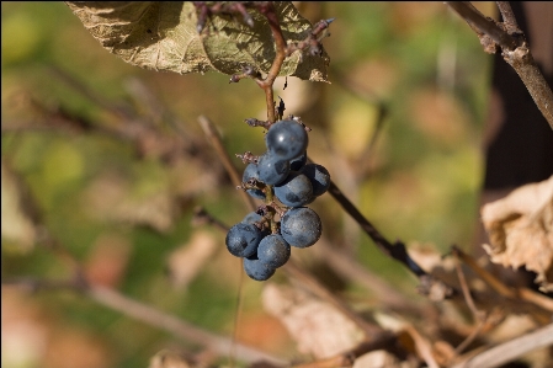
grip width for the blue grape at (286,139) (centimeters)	1.2
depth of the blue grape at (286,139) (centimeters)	26.7
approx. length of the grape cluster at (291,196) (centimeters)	4.8
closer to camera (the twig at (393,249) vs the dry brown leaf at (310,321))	twig
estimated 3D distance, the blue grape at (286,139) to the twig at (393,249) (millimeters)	94
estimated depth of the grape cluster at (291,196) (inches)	11.0
